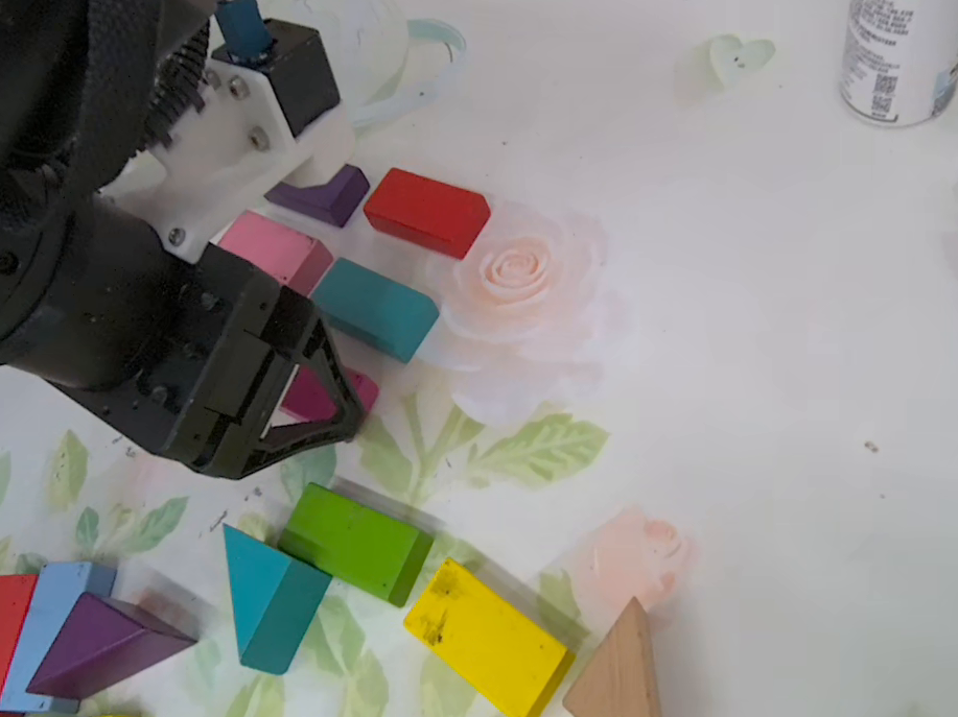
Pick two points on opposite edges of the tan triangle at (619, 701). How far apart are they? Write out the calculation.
Actual size ≈ 3.0 cm
Edges: (567, 710), (658, 696)
Size in the image = √((658 - 567)² + (710 - 696)²) = 92 px
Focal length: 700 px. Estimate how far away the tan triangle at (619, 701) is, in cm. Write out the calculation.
Distance from the camera = focal length · actual size / size in the image = 700 · 3.0 / 92 = 22.8 cm
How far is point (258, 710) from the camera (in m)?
0.283
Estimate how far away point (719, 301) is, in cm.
30.6
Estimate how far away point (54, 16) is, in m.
0.148
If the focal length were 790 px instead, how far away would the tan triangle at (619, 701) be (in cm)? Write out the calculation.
Distance from the camera = focal length · actual size / size in the image = 790 · 3.0 / 92 = 25.8 cm
